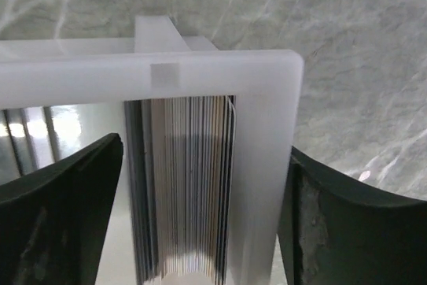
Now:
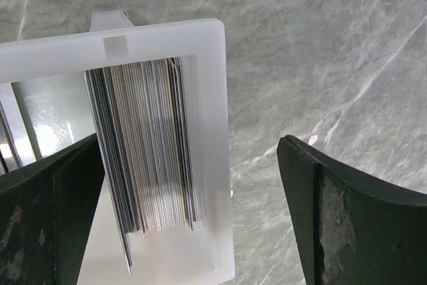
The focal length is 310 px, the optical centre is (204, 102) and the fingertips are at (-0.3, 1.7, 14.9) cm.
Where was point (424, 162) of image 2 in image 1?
out of view
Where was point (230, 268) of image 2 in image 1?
out of view
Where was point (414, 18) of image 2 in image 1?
out of view
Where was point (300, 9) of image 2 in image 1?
[372, 29]
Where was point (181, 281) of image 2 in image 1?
out of view
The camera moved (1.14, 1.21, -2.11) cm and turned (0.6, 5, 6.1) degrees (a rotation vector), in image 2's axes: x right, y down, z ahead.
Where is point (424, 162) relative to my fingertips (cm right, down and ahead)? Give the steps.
Match in image 1: out of view, so can't triangulate
Depth ≈ 29.4 cm
Right of the camera ≈ 21.1 cm
Down from the camera ≈ 5.8 cm
Offset = (right, down, depth) - fingertips = (21.1, 5.8, 29.4) - (-0.3, 1.7, 14.9) = (21.4, 4.1, 14.5) cm
Would the fingertips close on that exact spot? no
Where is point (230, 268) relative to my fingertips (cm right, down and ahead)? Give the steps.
Match in image 1: out of view, so can't triangulate
Depth ≈ 14.3 cm
Right of the camera = (x - centre x) * depth / focal length = (230 - 204) * 14.3 / 310 = 1.2 cm
Down from the camera = (y - centre y) * depth / focal length = (268 - 102) * 14.3 / 310 = 7.7 cm
Offset = (right, down, depth) - fingertips = (1.2, 7.7, 14.3) - (-0.3, 1.7, 14.9) = (1.5, 6.0, -0.6) cm
Would the fingertips close on that exact spot? no
